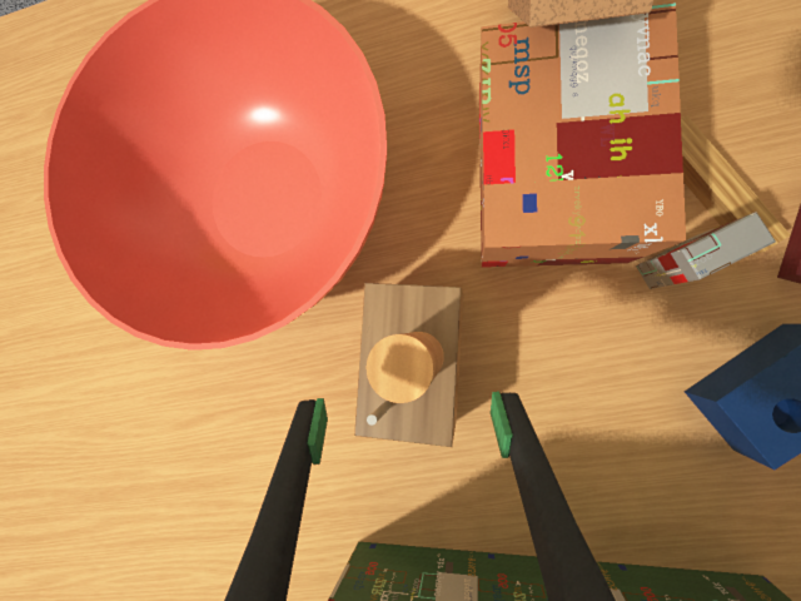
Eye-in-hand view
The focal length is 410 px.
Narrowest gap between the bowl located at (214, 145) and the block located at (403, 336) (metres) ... 0.010m
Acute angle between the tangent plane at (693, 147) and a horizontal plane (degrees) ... 0 deg
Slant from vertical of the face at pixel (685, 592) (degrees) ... 0 deg
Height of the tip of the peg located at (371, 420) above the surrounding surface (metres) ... 0.030m
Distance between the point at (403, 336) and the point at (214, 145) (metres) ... 0.211m
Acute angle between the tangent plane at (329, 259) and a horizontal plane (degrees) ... 47 deg
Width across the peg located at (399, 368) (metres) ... 0.023m
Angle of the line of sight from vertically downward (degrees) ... 10 deg
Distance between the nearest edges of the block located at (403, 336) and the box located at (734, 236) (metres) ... 0.095m
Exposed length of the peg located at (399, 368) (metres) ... 0.053m
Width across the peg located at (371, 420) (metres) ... 0.004m
